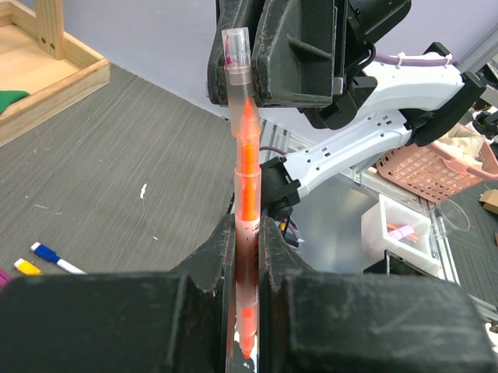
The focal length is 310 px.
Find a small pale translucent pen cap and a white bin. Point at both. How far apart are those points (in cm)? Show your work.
Small pale translucent pen cap: pixel (236, 38), depth ≈ 9.4 cm
White bin: pixel (387, 211), depth ≈ 68.0 cm
Gap in the image plane ≈ 32.9 cm
Depth gap = 68.0 − 9.4 = 58.6 cm
Distance = √(gap in the image plane² + depth gap²) = √(32.9² + 58.6²) = 67.2 cm
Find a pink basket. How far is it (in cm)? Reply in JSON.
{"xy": [426, 170], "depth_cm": 78.8}
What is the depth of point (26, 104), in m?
0.472
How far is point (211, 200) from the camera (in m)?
0.576
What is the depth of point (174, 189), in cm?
55.8
